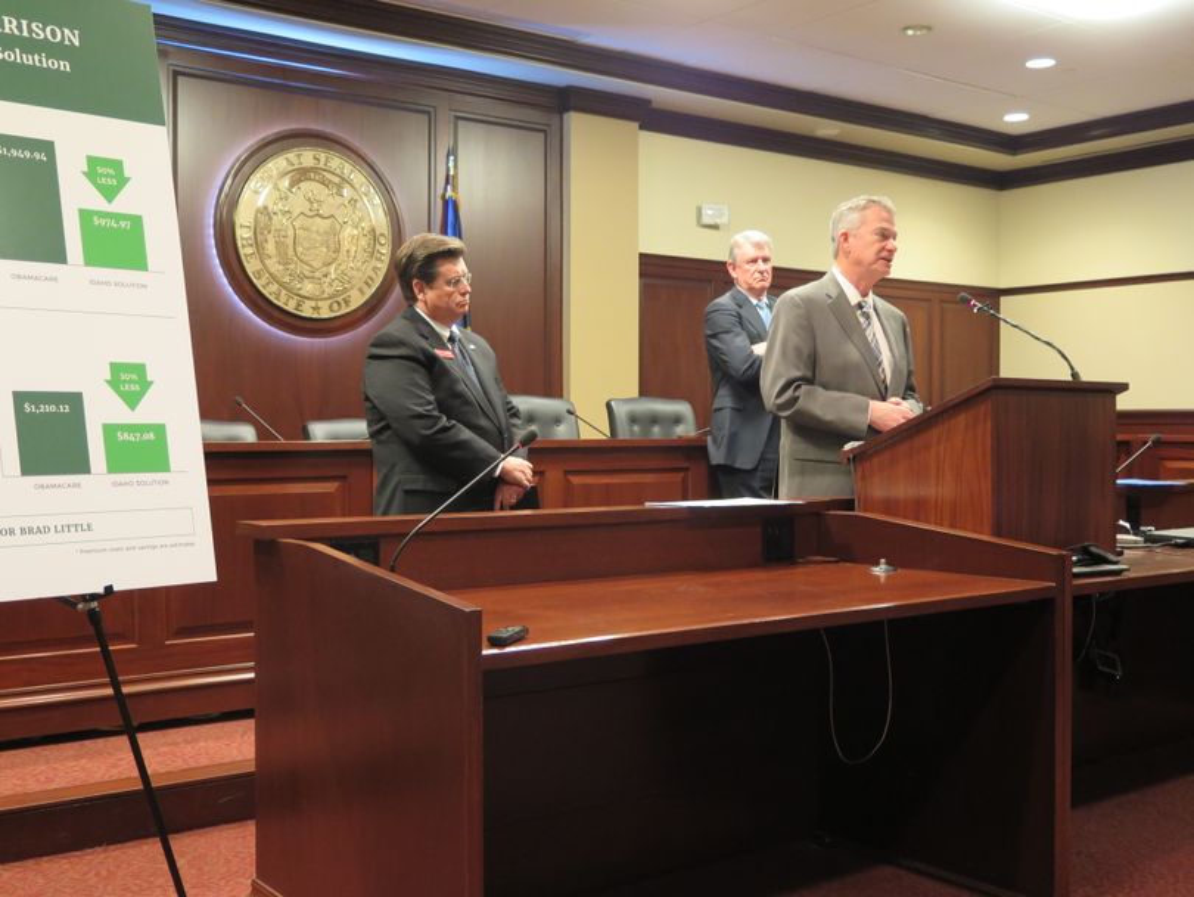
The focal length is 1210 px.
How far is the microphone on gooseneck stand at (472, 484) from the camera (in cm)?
189.6
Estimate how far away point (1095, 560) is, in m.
2.35
